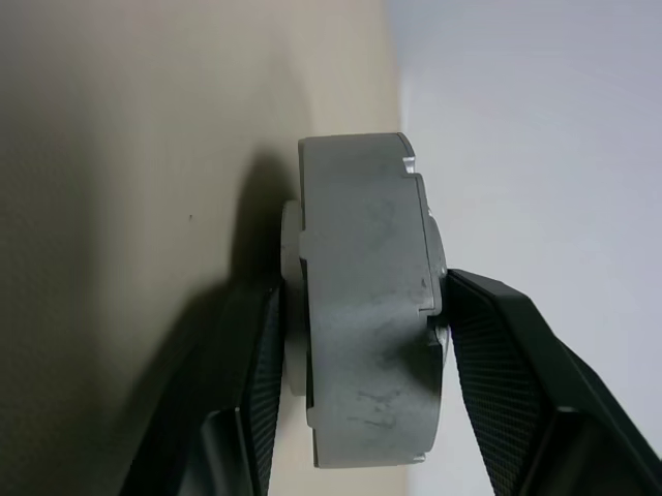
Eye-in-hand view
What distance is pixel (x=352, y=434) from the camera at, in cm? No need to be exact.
I'd say 9 cm.
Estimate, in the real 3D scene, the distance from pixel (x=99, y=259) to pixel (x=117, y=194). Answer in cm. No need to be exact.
Around 1 cm.
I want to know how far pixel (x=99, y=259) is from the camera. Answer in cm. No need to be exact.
7 cm.
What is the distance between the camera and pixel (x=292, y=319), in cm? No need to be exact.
Somewhere near 9 cm.
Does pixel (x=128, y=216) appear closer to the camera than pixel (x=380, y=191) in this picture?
yep
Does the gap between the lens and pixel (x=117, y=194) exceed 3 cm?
yep
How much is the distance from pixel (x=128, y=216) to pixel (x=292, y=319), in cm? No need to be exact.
I get 4 cm.
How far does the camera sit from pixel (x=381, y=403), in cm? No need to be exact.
Somewhere near 9 cm.
